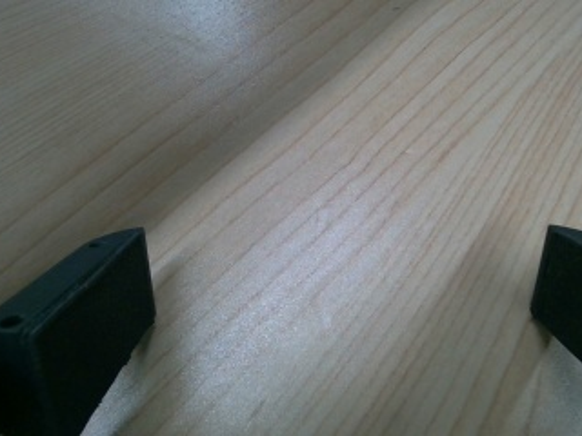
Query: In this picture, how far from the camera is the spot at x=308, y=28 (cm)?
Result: 16.2 cm.
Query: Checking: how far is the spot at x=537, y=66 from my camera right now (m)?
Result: 0.154 m.
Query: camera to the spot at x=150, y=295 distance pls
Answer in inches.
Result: 3.5 in.
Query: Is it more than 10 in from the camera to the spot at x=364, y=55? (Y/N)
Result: N.
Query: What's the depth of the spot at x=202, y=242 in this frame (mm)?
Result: 120 mm.
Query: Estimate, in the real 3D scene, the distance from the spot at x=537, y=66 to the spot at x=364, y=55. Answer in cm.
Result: 6.9 cm.
